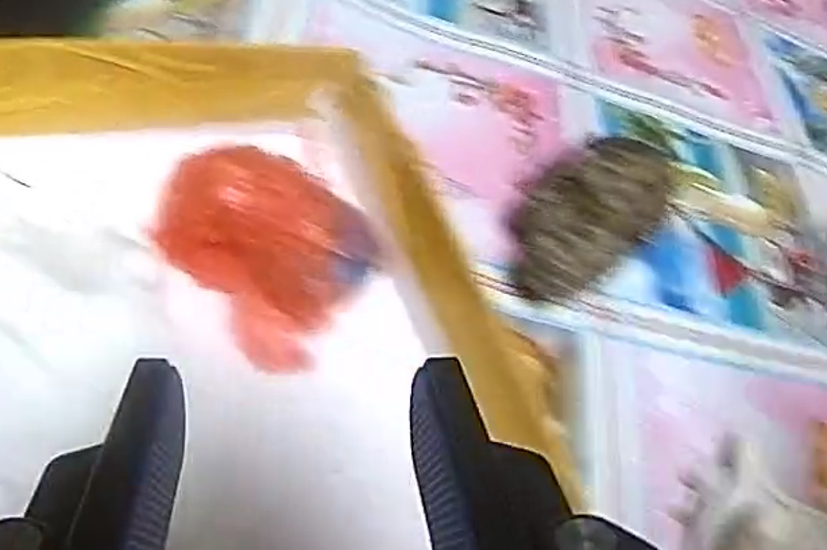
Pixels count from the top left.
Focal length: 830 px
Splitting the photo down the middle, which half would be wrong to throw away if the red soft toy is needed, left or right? left
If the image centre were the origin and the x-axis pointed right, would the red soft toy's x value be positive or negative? negative
